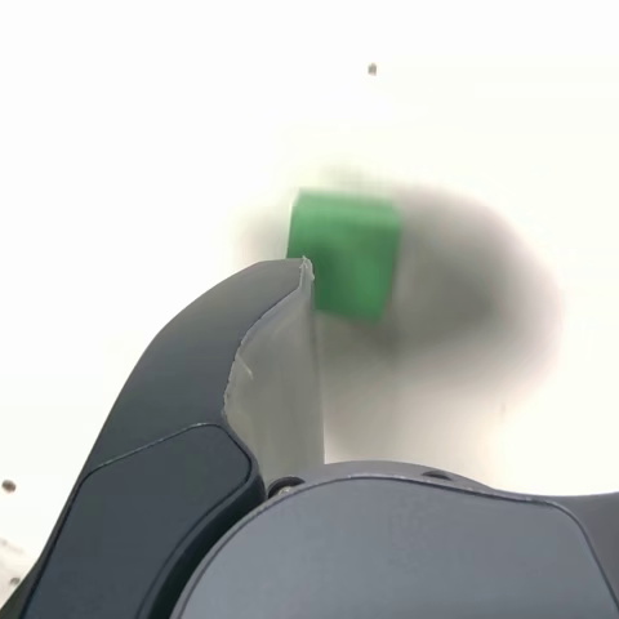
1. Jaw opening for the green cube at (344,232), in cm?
Just about 4.1 centimetres.
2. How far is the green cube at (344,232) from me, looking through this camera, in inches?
Estimated at 7.5 inches.
